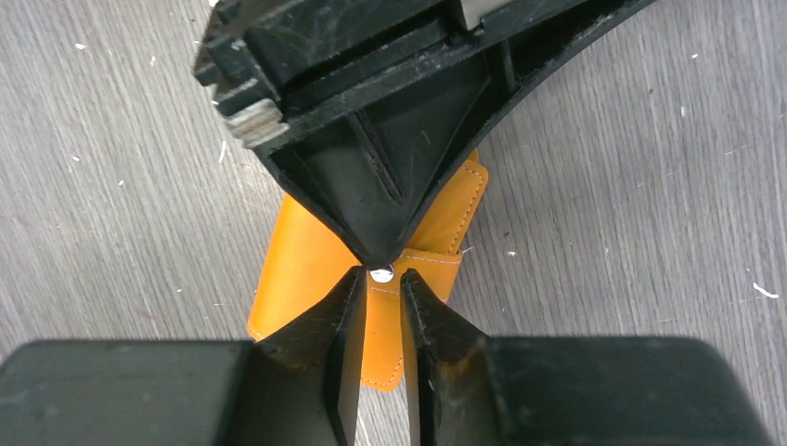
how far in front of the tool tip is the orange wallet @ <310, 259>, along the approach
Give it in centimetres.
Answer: About 1.3 centimetres along the axis.
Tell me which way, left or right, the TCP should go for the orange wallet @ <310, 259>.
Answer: Looks like left.
